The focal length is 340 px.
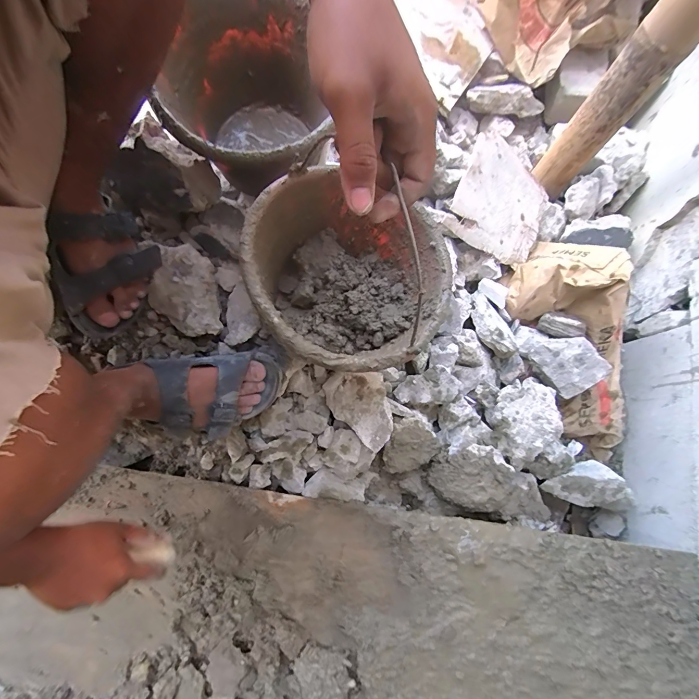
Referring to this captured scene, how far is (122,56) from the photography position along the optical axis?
309 millimetres

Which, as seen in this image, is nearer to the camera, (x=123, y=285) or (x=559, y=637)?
(x=123, y=285)

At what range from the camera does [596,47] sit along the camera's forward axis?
893 millimetres

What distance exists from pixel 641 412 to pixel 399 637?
709mm

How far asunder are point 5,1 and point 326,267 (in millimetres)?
335

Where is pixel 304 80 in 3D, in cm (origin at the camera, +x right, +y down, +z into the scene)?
(-6.8, -40.5, 52.1)

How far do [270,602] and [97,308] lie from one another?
1.591ft

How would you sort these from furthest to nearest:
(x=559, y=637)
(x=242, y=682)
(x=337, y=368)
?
(x=559, y=637)
(x=242, y=682)
(x=337, y=368)

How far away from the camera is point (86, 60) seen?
0.981ft

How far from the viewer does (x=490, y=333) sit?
26.74 inches

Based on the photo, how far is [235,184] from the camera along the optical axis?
527 millimetres

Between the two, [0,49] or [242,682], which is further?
[242,682]

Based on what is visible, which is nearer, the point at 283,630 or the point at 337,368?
the point at 337,368

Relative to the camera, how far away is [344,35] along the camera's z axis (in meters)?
0.18

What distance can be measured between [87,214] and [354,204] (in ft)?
1.27

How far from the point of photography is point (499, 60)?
3.017 feet

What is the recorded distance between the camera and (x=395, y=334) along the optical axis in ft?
1.43

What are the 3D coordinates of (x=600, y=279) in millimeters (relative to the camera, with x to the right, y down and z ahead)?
(468, -129, 642)

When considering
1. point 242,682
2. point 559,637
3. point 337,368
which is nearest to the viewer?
point 337,368

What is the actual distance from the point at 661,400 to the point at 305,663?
0.84 m

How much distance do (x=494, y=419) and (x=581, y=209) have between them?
0.59 meters

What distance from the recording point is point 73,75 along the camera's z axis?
30.7cm

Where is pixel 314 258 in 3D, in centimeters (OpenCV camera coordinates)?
(-4.8, -12.7, 48.1)
